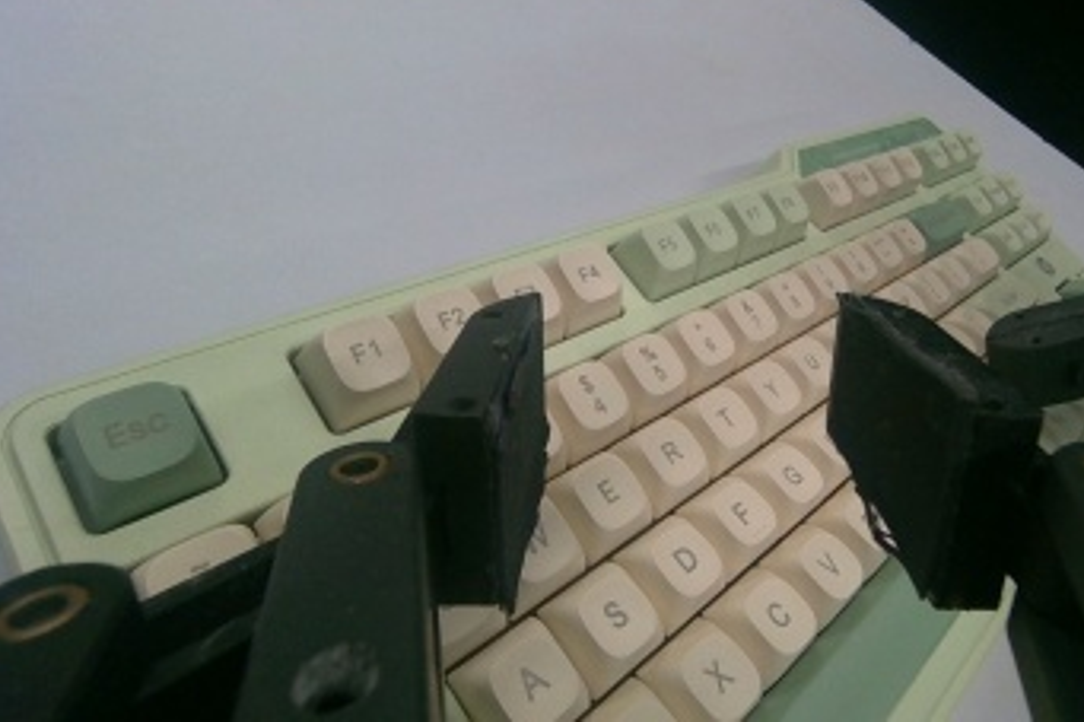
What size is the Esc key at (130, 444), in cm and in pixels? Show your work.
Physical span ≈ 1.9 cm
Edge pixels: (110, 396), (158, 510)
Span in pixels = sqrt((158 - 110)^2 + (510 - 396)^2) = 124 px
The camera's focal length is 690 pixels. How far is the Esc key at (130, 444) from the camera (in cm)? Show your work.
Distance from the camera = focal length * physical span / span in pixels = 690 * 1.9 / 124 = 10.6 cm
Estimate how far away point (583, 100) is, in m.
0.290
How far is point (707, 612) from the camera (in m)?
0.132
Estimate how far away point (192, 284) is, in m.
0.169
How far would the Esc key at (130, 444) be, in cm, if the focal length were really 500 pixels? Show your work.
Distance from the camera = focal length * physical span / span in pixels = 500 * 1.9 / 124 = 7.7 cm
